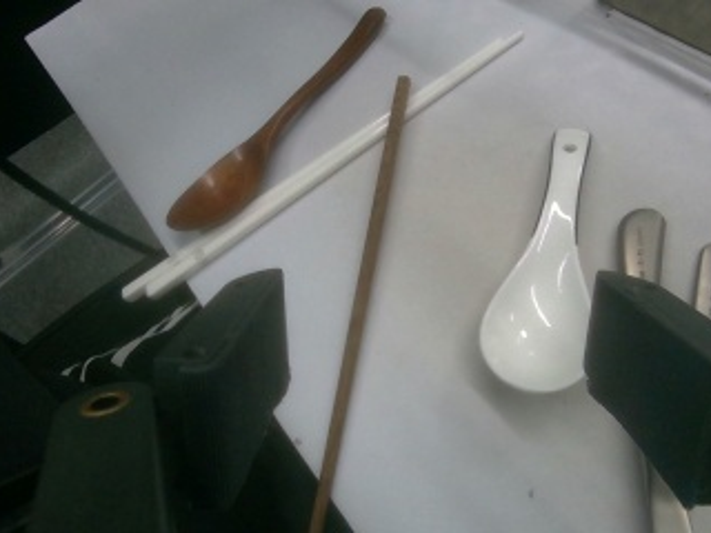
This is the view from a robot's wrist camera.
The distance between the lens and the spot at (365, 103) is 28 centimeters.
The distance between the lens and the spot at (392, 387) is 20 centimeters.
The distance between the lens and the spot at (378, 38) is 30 centimeters.
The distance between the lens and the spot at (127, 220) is 120 centimeters.
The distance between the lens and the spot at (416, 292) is 22 centimeters.
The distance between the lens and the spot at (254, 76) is 31 centimeters.
